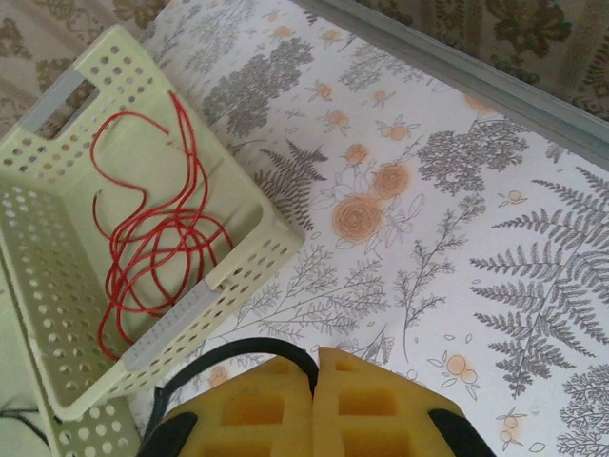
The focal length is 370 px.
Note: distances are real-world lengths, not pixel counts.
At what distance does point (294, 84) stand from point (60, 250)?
0.942 ft

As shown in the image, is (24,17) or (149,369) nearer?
(149,369)

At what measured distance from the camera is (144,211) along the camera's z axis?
1.188ft

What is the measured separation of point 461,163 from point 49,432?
0.350 metres

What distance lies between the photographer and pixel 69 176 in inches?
16.83

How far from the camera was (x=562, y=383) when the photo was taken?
22.3 cm

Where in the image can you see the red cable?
[162,238]

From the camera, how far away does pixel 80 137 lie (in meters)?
0.405

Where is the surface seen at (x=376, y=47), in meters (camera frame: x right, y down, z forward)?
(0.064, -0.167, 0.341)

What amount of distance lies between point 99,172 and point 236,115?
0.544 feet

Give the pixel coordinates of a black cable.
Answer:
(238, 350)

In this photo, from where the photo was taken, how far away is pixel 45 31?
1.400 ft

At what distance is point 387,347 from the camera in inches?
10.45

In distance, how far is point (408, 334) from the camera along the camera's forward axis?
26.3cm

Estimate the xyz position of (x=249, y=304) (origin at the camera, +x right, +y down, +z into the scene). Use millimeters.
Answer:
(-49, 64, 314)

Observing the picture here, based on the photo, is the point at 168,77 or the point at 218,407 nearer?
the point at 218,407

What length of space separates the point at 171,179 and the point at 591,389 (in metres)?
0.376

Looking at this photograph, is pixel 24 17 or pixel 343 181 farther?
pixel 24 17

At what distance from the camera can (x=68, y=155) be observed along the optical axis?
0.410 meters
